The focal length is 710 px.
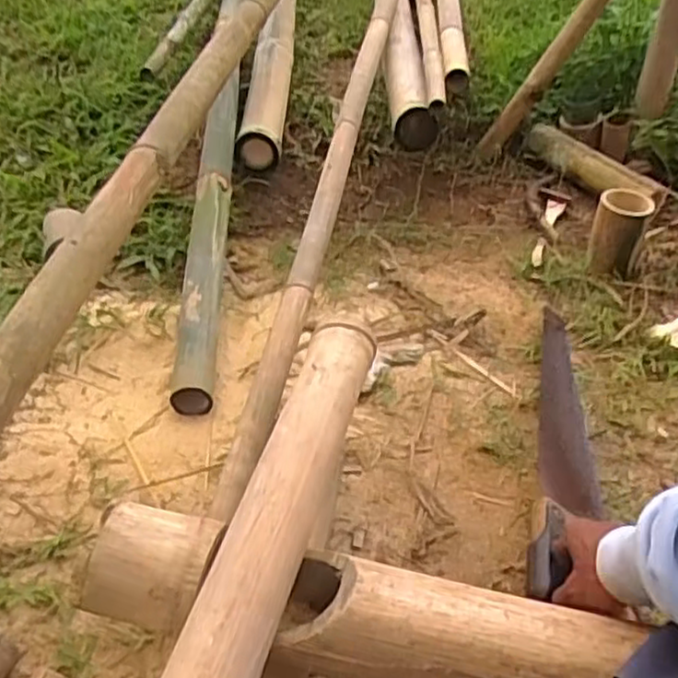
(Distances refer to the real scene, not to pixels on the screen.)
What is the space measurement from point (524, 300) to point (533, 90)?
0.43 m

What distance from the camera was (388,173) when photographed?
1.29m

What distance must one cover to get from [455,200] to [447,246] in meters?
0.14

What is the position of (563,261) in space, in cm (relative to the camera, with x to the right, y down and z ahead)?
(33.9, -11.8, 107.0)

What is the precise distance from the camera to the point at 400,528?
758 mm

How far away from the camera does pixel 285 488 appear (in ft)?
1.81

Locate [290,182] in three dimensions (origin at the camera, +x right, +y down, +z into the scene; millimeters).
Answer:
(-85, -275, 1246)

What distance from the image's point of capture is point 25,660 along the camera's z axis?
2.096 ft

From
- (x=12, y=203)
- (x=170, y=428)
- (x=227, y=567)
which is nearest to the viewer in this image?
(x=227, y=567)

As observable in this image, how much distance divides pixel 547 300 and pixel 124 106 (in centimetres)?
88.8

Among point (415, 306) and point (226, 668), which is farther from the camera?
point (415, 306)

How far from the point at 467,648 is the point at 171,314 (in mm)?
598

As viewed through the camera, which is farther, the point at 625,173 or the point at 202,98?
the point at 625,173

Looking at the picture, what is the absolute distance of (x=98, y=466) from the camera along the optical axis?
78.4cm

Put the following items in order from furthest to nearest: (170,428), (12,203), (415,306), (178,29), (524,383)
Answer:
(178,29) > (12,203) > (415,306) > (524,383) > (170,428)

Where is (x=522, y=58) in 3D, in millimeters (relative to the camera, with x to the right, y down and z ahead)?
(354, -540, 1361)

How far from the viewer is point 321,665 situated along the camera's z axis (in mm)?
519

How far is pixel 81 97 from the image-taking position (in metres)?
1.34

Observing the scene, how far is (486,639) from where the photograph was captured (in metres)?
0.52

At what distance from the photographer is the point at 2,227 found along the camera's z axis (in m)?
1.12

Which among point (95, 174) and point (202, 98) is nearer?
point (202, 98)

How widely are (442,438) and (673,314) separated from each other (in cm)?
43.6

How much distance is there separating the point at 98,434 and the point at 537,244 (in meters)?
0.74
